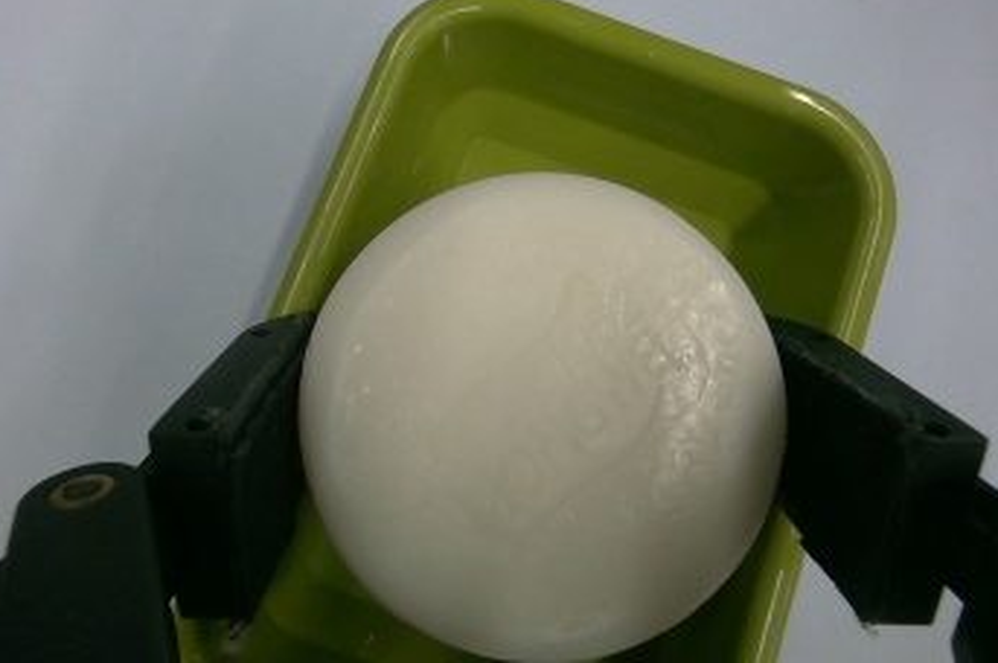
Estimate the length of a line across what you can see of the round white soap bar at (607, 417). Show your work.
Real size ≈ 6.0 cm
Edges: (301, 417), (784, 417)
Apparent size = 784 - 301 = 483 px
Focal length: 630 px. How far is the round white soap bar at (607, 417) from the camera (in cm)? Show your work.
Distance = focal length × real size / apparent size = 630 × 6.0 / 483 = 7.8 cm
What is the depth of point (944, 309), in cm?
14.3
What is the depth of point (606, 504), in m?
0.07
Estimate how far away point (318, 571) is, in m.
0.12
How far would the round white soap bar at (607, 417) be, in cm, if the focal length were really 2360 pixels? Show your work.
Distance = focal length × real size / apparent size = 2360 × 6.0 / 483 = 29.3 cm
